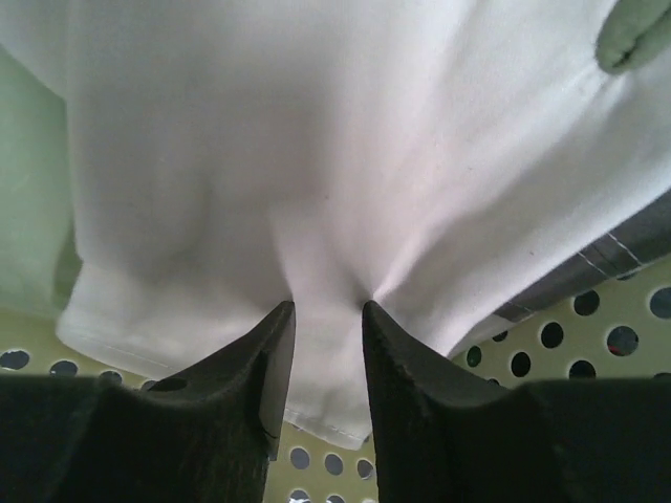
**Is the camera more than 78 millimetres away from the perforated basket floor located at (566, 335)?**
Yes.

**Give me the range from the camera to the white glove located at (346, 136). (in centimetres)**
10.4 centimetres.

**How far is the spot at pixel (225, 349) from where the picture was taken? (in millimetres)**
96 millimetres.

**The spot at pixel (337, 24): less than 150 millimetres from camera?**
Yes.

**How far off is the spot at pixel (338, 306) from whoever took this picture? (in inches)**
5.6 inches.

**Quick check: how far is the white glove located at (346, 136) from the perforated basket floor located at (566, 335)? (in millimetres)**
96 millimetres.

